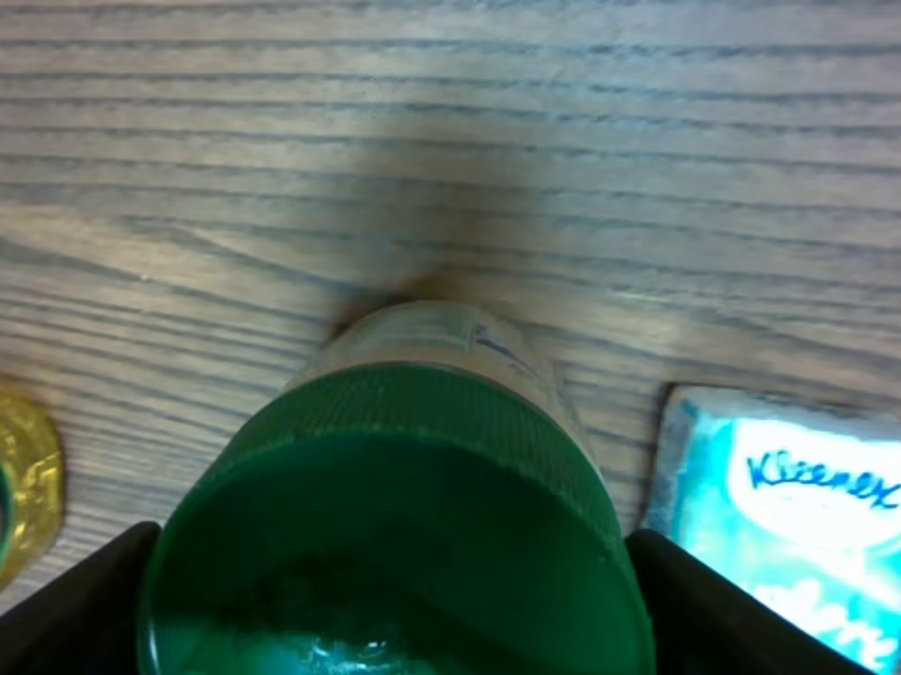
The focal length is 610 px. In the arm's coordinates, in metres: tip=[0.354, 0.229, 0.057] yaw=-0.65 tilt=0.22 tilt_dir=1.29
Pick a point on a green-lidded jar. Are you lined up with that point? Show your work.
Green-lidded jar: at (389, 544)
Where the gripper would land: (410, 558)
Offset right in the picture: about 0.000 m
Offset up in the picture: about 0.016 m
Picture right, in the arm's axes = (cos(yaw), sin(yaw)) = (cos(-0.65), sin(-0.65)) = (0.796, -0.605)
Picture up, in the arm's axes = (-sin(yaw), cos(yaw)) = (0.605, 0.796)
Move = offset right * picture right + offset up * picture up = 0.000 * (0.796, -0.605) + 0.016 * (0.605, 0.796) = (0.010, 0.013) m
Target = tip + move = (0.354, 0.229) + (0.010, 0.013) = (0.364, 0.242) m
Length of the move = sqrt(0.010^2 + 0.013^2) = 0.016 m
Lined up (within 0.02 m)? 0.016 < 0.02, so yes
